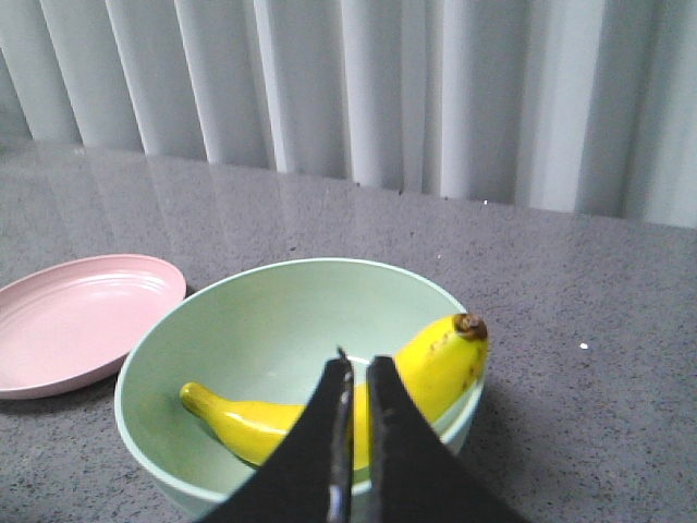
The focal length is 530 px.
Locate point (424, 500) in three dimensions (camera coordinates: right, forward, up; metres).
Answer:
(0.009, 0.065, -0.030)

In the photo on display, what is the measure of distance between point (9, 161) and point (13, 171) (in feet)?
0.244

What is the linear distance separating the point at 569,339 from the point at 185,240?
0.433 m

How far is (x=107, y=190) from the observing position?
0.803 m

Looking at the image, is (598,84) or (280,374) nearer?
(280,374)

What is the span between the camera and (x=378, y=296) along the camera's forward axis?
1.199 ft

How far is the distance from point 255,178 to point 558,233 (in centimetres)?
44.3

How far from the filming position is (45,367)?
436mm

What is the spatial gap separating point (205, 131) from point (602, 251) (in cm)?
61.5

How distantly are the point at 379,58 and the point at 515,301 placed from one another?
36.7cm

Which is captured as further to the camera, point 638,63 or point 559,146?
point 559,146

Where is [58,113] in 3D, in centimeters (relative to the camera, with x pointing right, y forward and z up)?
(-56.1, 102.5, 25.9)

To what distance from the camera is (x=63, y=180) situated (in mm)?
856

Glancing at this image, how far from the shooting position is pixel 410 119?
27.95 inches

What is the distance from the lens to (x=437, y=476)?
7.0 centimetres

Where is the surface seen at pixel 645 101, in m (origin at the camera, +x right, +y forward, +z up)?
(0.319, 0.587, 0.162)

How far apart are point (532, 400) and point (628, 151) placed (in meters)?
0.376

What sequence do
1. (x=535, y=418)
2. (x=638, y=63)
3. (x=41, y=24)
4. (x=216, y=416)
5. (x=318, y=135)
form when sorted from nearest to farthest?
1. (x=216, y=416)
2. (x=535, y=418)
3. (x=638, y=63)
4. (x=318, y=135)
5. (x=41, y=24)

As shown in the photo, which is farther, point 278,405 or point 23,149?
point 23,149

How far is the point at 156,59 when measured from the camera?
865 millimetres

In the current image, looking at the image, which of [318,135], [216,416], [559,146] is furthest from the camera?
[318,135]

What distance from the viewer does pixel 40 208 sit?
2.474 ft

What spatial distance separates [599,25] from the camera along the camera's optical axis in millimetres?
540
